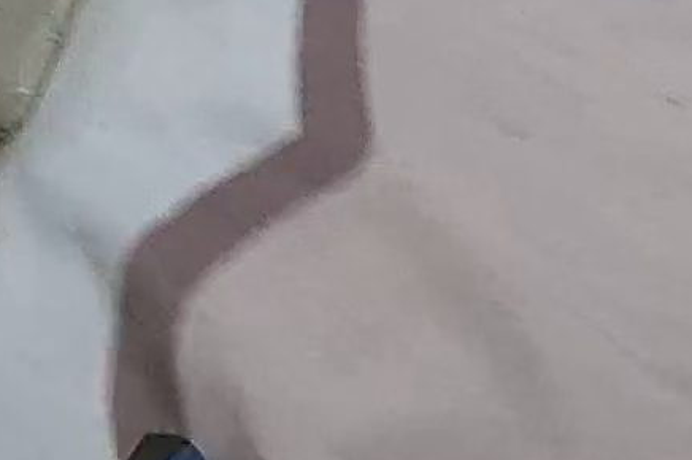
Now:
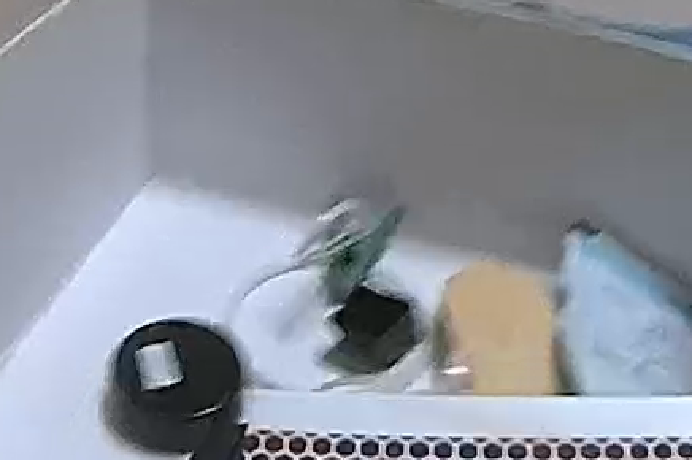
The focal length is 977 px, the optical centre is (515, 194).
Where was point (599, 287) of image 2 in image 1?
out of view
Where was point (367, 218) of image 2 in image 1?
out of view
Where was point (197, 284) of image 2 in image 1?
out of view
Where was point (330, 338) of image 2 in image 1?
out of view
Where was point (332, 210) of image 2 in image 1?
out of view
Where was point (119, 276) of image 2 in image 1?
out of view
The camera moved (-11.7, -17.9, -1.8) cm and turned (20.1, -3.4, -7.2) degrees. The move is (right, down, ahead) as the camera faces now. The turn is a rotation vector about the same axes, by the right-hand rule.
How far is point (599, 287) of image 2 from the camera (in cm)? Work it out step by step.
In image 1: out of view, so can't triangulate
Depth by eye ~ 37.8 cm
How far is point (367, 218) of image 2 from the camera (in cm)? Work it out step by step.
In image 1: out of view, so can't triangulate
Depth by eye ~ 41.2 cm
